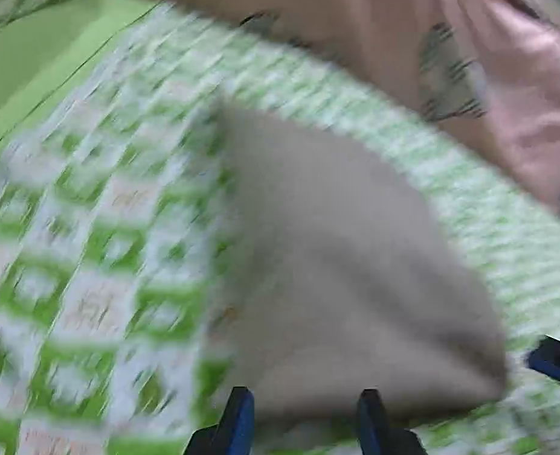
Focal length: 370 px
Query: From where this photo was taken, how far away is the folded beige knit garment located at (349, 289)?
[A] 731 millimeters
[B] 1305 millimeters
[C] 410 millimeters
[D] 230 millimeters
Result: [D]
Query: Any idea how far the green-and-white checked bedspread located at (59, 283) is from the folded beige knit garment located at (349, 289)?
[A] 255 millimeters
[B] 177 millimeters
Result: [B]
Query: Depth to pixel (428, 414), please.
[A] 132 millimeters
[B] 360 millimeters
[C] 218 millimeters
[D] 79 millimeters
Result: [C]
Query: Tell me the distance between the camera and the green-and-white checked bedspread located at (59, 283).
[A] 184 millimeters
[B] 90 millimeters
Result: [A]
